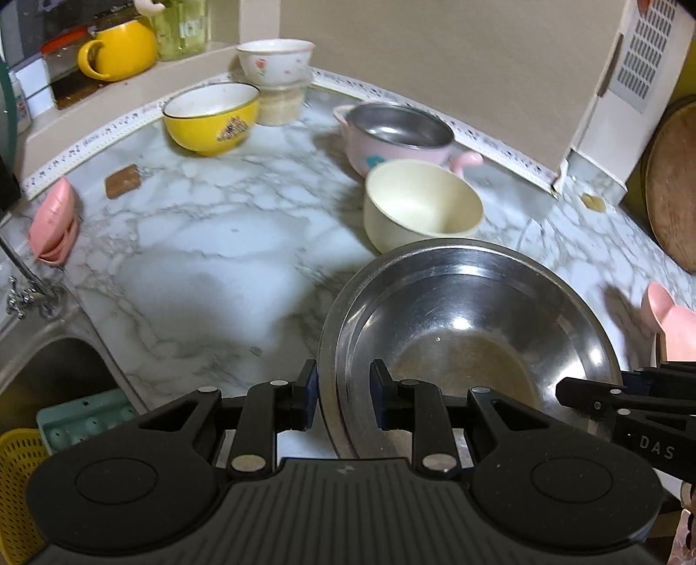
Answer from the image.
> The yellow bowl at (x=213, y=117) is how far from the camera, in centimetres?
31.6 centimetres
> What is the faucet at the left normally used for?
Running water into the sink
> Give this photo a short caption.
Gripper over a kitchen counter with bowls
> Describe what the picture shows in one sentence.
A black robotic gripper is in front of a large shiny metal bowl on a marble-patterned counter, with several smaller bowls behind it and a sink on the left.
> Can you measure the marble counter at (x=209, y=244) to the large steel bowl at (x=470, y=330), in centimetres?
24.5 centimetres
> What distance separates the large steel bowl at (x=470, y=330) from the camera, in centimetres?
19.9 centimetres
